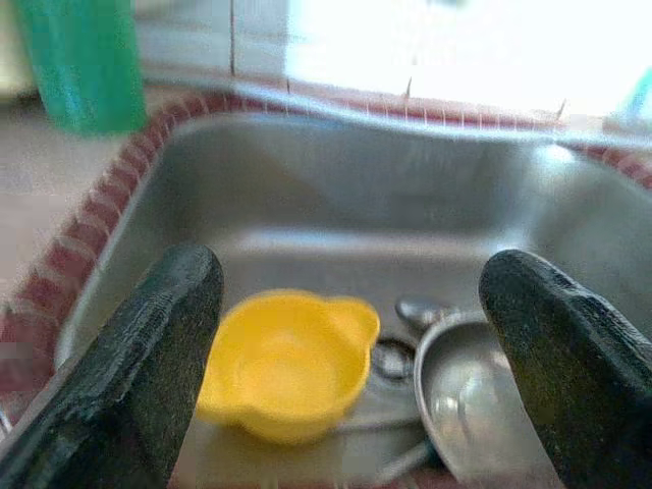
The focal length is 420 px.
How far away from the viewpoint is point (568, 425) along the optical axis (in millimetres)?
70

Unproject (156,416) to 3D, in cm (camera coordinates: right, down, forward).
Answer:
(-2.8, 2.8, 6.6)

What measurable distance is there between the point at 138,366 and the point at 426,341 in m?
0.275

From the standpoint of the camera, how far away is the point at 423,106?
412 mm

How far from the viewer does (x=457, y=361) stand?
32.9 centimetres

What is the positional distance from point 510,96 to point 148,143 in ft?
1.309

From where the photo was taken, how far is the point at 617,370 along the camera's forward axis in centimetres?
6.2

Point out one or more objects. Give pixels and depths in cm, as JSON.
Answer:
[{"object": "yellow bowl", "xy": [280, 364], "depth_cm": 30.3}]

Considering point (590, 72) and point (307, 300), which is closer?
point (307, 300)

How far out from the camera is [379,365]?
1.152 ft

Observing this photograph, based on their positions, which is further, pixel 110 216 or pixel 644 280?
pixel 644 280

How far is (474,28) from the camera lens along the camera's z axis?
0.423 meters

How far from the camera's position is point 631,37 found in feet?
1.468

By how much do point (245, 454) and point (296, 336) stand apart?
0.290 feet

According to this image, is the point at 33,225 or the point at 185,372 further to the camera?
the point at 33,225

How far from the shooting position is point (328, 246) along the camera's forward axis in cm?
43.7

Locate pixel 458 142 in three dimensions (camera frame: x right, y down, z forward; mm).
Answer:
(126, -99, 396)
